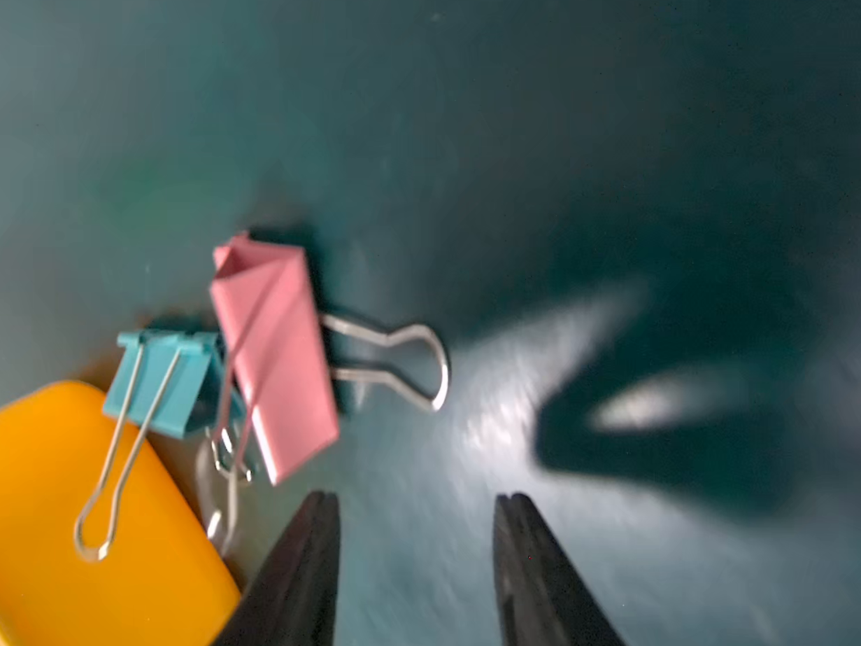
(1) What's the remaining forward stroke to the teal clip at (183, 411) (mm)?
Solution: Looks like 42 millimetres.
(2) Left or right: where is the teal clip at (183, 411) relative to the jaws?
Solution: Left, judging by the image.
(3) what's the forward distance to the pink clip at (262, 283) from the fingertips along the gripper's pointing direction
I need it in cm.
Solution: Around 3.1 centimetres forward.
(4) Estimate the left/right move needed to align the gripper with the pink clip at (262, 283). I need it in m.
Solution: About 0.033 metres left, I think.
